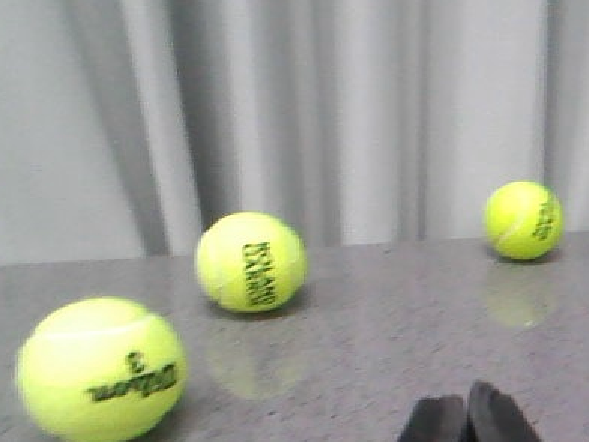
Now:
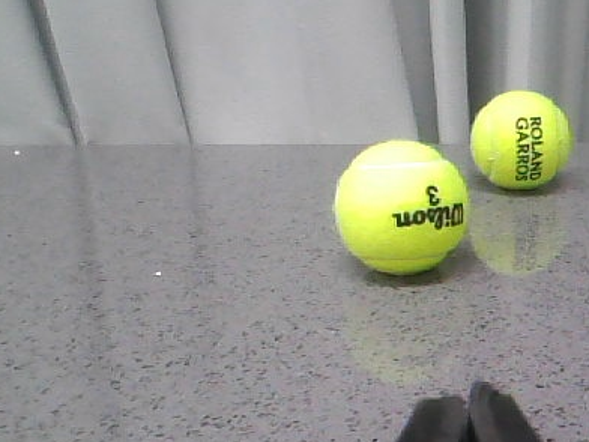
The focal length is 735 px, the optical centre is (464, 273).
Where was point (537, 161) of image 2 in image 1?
[268, 287]
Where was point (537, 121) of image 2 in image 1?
[265, 246]
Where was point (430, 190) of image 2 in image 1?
[132, 357]
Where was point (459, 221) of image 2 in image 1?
[172, 382]
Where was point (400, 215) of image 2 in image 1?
[96, 390]
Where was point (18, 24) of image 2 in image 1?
out of view
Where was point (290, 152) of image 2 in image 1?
out of view
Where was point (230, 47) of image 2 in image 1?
out of view
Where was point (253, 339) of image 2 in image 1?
out of view
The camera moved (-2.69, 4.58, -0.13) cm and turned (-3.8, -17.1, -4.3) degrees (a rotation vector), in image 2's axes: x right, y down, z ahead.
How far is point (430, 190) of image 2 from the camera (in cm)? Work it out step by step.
In image 1: (132, 357)
Lens distortion: small
Without the rotation = (132, 357) rotated by (3.8, 17.1, 4.3) degrees = (369, 288)
Shift in y = 288 − 190 = 98 px
Pixels from centre = 288 − 273 = 15 px
Depth = (focal length × move down − pixels from centre × move ahead) ÷ shift = (735 × 4.58 − 15 × (-0.13)) ÷ 98 = (3366.3 − (-1.95)) ÷ 98 = 3368.25 ÷ 98 = 34.4 cm
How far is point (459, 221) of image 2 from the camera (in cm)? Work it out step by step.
In image 1: (172, 382)
Lens distortion: small
Without the rotation = (172, 382) rotated by (3.8, 17.1, 4.3) degrees = (401, 314)
Shift in y = 314 − 221 = 93 px
Pixels from centre = 314 − 273 = 41 px
Depth = (focal length × move down − pixels from centre × move ahead) ÷ shift = (735 × 4.58 − 41 × (-0.13)) ÷ 93 = (3366.3 − (-5.33)) ÷ 93 = 3371.63 ÷ 93 = 36.3 cm
